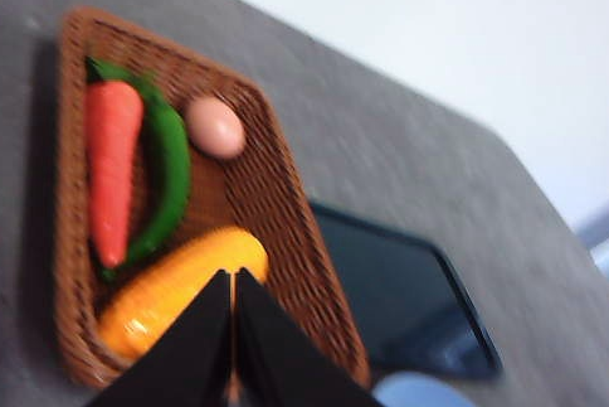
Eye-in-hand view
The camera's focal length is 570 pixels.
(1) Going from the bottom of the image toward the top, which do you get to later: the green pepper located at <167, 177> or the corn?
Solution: the green pepper
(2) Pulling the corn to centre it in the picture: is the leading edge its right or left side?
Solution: right
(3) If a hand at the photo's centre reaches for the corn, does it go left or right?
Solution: left
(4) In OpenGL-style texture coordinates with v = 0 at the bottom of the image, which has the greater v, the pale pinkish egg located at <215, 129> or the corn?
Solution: the pale pinkish egg
